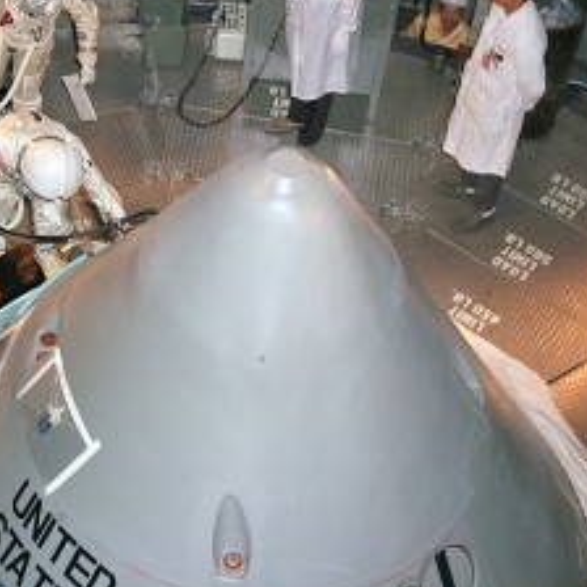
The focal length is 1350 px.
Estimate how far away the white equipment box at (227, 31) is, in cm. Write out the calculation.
Edge pixels: (233, 1), (227, 62)
True size ≈ 41.0 cm
Size in pixels = √((233 − 227)² + (62 − 1)²) = 61 px
Depth = focal length × true size ÷ size in pixels = 1350 × 41.0 ÷ 61 = 907.4 cm
